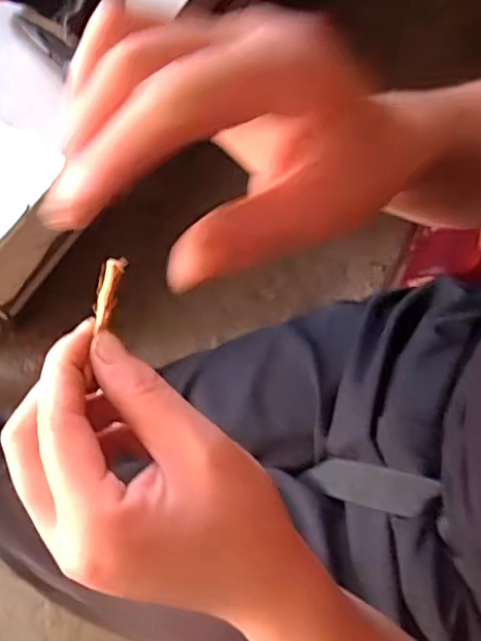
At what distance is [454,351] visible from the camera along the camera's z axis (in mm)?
509

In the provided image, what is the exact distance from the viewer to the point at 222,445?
221mm

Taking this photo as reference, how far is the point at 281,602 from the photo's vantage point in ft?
0.732

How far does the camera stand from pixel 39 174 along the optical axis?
520 mm

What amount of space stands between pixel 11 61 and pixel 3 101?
0.154 feet

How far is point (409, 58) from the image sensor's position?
2.546 meters

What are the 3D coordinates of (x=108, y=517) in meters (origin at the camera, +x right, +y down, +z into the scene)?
(-0.045, 0.064, 0.193)

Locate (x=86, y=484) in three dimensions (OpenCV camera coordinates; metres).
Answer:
(-0.053, 0.055, 0.196)

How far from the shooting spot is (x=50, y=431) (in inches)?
7.98

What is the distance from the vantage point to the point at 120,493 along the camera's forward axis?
201 mm

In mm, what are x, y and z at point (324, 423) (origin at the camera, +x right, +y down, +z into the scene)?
(62, 86, 540)

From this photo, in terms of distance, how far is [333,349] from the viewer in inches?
21.82

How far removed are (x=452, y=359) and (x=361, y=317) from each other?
3.29 inches

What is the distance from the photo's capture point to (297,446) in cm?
53.9
